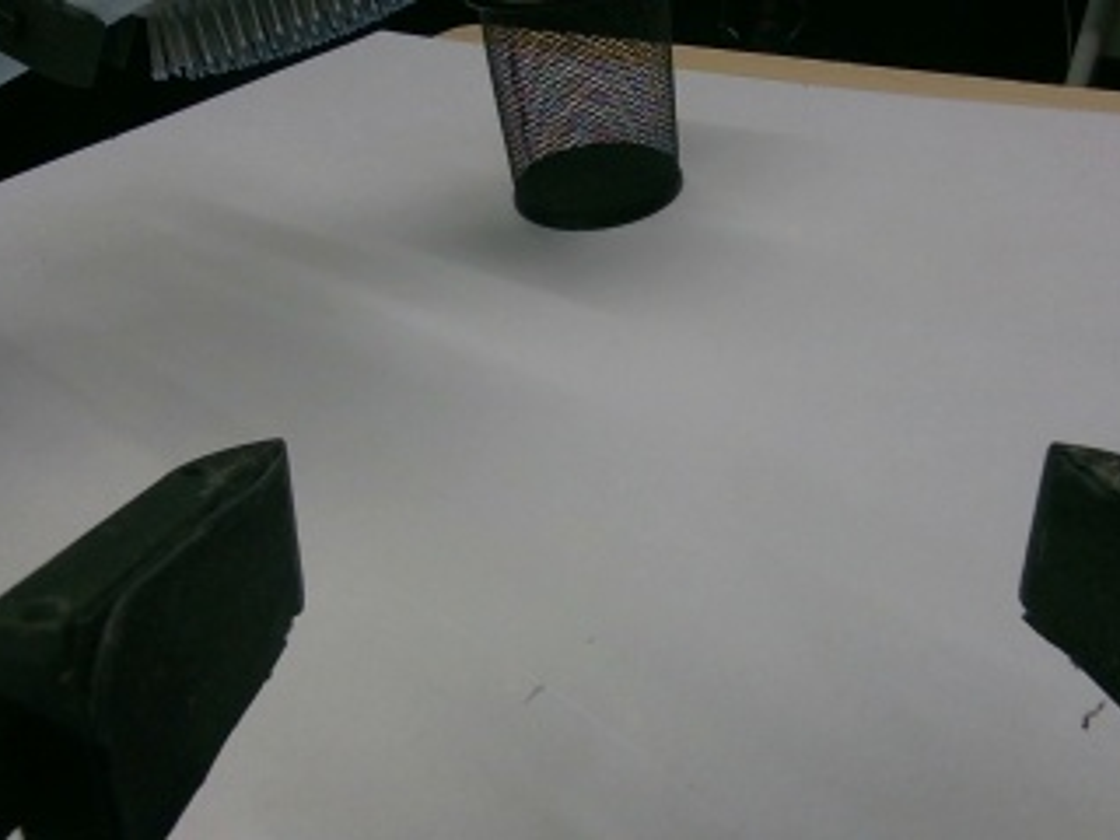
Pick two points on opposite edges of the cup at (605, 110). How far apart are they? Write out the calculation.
Actual size ≈ 7.4 cm
Edge pixels: (503, 117), (674, 106)
Size in pixels = sqrt((674 - 503)^2 + (117 - 106)^2) = 171 px
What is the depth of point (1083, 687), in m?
0.166
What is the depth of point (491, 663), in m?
0.190
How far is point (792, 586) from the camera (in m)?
0.195
